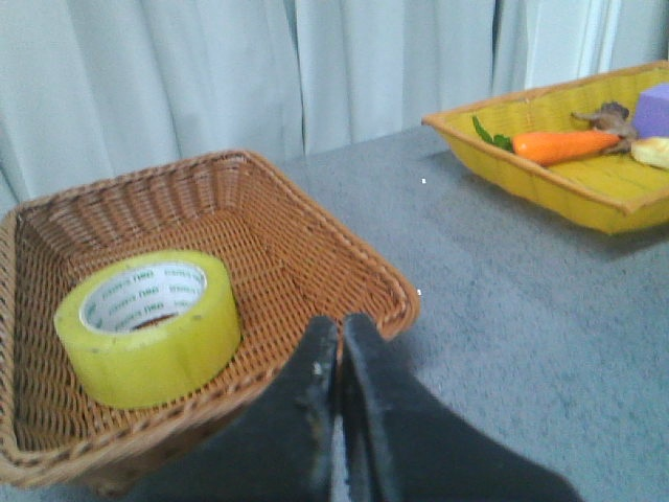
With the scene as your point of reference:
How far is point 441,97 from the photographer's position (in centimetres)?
76.4

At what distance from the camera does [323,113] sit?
2.234ft

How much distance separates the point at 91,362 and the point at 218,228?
0.227m

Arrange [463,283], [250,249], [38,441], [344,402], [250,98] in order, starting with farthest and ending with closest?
1. [250,98]
2. [250,249]
3. [463,283]
4. [38,441]
5. [344,402]

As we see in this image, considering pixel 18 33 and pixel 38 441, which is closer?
pixel 38 441

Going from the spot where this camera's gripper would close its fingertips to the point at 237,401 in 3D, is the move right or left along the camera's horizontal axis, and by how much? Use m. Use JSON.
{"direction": "left", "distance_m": 0.049}

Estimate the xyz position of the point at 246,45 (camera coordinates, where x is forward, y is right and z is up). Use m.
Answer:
(0.592, -0.102, 0.211)

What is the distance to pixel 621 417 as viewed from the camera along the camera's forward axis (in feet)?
1.015

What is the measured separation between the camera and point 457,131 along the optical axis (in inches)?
22.53

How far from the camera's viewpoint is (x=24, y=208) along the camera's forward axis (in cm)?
46.8

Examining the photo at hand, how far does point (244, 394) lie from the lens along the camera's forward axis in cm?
26.6

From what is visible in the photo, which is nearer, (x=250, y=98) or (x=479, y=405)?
(x=479, y=405)

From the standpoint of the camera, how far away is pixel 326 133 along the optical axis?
2.293 feet

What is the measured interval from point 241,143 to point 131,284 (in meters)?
0.318

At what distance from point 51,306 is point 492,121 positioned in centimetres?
50.6

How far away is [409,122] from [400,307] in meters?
0.498

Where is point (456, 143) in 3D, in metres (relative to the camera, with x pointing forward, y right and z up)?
(0.581, 0.136, 0.097)

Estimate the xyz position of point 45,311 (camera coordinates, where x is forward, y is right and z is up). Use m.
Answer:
(0.384, -0.214, -0.060)

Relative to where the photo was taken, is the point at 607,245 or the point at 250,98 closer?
the point at 607,245

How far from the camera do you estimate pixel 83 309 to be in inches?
13.37

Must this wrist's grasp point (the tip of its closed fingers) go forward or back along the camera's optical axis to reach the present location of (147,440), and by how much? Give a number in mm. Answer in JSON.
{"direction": "forward", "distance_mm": 131}

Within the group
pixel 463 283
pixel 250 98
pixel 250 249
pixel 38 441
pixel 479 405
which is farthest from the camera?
pixel 250 98

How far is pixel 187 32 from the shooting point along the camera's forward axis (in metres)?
0.585

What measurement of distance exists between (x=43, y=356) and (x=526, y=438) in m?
0.305

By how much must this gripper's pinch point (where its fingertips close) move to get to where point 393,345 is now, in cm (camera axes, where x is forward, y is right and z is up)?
(25.8, 4.3, -5.1)

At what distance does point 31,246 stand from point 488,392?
389 mm

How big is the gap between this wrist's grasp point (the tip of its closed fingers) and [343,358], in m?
0.019
